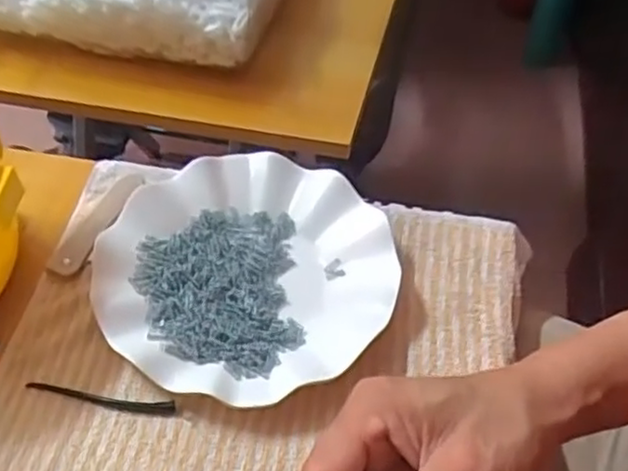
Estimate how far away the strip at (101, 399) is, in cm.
38.6
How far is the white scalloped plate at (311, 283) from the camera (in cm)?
42.5
